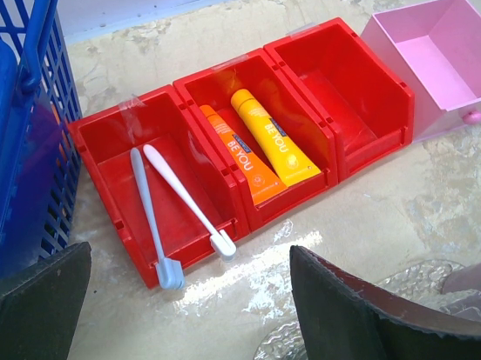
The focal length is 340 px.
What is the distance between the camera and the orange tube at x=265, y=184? 365mm
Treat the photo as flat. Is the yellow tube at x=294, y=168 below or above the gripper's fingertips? Above
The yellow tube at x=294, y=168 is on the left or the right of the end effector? Right
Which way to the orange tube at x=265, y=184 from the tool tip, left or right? Right
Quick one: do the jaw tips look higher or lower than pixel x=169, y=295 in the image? Higher
